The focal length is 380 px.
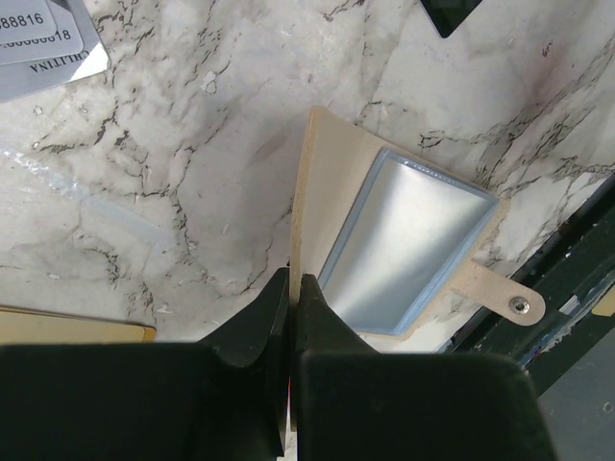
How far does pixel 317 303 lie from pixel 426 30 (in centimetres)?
12.2

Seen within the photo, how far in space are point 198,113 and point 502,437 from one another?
0.139 meters

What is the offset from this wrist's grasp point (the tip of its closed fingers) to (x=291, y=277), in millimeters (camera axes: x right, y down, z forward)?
(0, -5, -24)

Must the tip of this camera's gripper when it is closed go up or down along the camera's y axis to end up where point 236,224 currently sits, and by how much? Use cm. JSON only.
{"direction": "up", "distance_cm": 2.3}

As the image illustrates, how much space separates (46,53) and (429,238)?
17.5 cm

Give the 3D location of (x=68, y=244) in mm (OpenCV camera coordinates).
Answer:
(-95, 4, 146)

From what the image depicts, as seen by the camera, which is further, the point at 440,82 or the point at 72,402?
the point at 440,82

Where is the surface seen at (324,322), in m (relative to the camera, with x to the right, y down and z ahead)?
(0.003, 0.021, 0.093)

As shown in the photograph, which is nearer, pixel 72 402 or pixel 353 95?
pixel 72 402

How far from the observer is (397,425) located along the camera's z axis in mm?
30

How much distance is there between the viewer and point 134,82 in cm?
12.9

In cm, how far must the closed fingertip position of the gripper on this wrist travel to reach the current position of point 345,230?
4.4

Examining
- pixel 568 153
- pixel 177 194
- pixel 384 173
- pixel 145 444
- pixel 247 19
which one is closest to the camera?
pixel 145 444

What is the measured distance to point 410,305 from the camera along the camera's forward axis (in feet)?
0.712

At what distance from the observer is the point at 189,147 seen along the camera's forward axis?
0.144 meters

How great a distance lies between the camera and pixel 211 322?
0.185 metres

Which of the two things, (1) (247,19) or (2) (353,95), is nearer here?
(1) (247,19)

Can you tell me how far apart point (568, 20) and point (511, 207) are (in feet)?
0.310

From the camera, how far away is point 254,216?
16.6 centimetres

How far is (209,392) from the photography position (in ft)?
0.136

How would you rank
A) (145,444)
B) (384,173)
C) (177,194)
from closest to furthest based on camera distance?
1. (145,444)
2. (177,194)
3. (384,173)

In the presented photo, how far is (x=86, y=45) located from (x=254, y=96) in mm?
56

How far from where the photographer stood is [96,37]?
4.69 inches

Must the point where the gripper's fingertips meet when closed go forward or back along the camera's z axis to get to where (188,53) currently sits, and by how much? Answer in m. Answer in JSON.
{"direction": "back", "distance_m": 0.019}

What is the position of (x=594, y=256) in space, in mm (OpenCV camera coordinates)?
(205, 16, 268)

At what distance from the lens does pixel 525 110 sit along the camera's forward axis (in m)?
0.188
